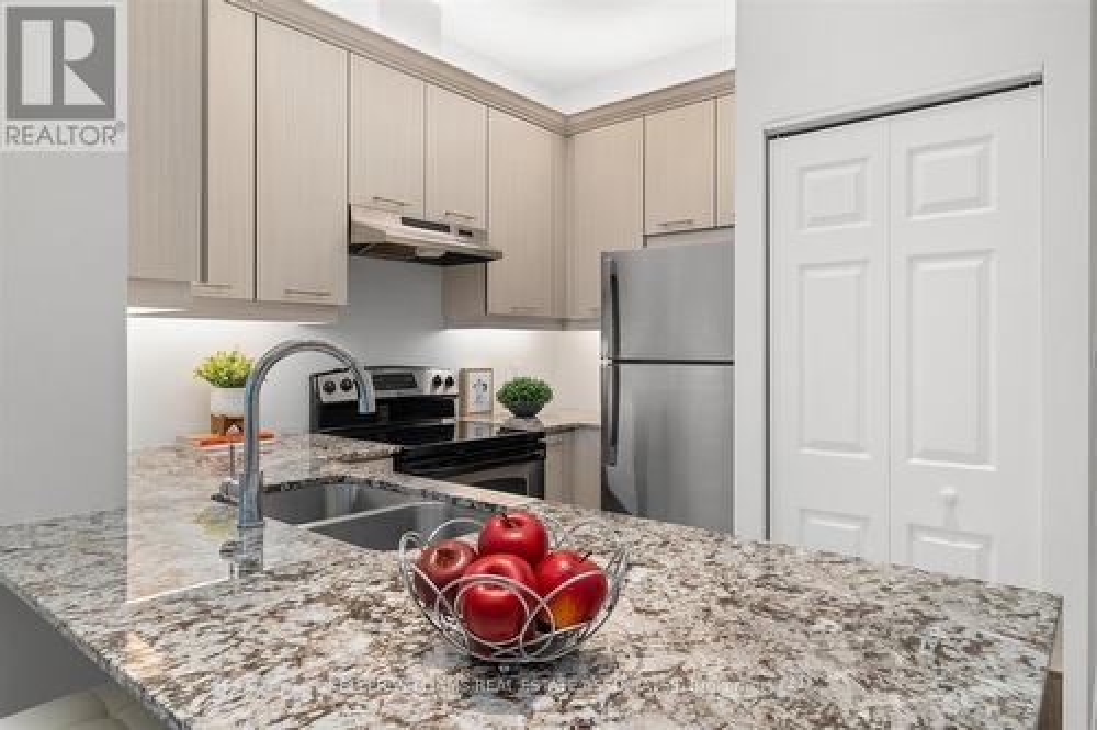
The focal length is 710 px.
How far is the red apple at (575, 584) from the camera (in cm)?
76.3
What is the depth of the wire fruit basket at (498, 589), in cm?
76.8
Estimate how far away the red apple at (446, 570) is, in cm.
81.1
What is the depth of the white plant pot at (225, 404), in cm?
271.3
